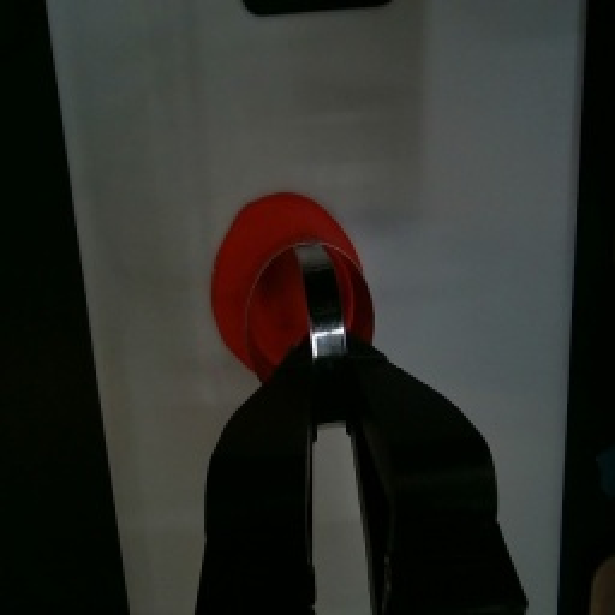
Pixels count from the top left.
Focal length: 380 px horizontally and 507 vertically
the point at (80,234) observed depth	20.3 cm
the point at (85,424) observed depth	21.8 cm
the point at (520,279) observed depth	21.5 cm
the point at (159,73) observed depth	19.2 cm
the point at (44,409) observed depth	21.5 cm
